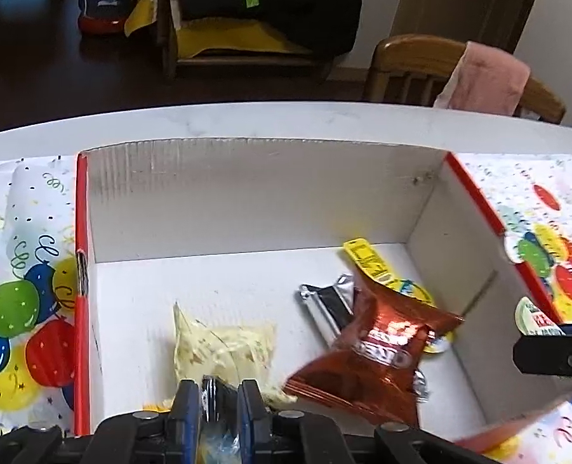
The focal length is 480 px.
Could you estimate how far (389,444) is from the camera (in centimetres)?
8.9

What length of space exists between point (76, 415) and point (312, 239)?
264 millimetres

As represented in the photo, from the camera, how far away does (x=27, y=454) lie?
71 millimetres

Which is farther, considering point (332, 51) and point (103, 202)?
point (332, 51)

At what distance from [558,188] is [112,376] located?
61.5 cm

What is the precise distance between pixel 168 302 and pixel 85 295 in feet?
0.423

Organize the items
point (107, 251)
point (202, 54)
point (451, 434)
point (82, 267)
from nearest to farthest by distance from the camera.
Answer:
point (82, 267) → point (451, 434) → point (107, 251) → point (202, 54)

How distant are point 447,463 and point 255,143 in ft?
0.867

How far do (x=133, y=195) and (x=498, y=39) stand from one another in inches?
112.48

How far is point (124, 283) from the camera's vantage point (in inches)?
13.38

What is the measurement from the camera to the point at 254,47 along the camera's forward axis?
1.972 m

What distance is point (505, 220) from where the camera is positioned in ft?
1.662

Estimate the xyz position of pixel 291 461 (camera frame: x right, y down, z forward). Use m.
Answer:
(0.002, 0.049, 0.094)

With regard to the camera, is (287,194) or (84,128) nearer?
(287,194)

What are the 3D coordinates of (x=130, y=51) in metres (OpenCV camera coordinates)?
(-0.743, -0.919, 2.165)

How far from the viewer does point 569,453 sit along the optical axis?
312 millimetres

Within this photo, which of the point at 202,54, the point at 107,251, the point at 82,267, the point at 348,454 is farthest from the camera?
the point at 202,54

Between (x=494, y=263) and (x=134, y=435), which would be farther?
(x=494, y=263)

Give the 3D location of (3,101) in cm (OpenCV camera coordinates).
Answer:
(-118.1, -59.6, 172.4)

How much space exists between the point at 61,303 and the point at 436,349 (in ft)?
0.927

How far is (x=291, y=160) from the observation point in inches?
13.21

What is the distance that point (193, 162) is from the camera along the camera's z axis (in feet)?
1.029

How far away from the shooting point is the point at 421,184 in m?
0.384
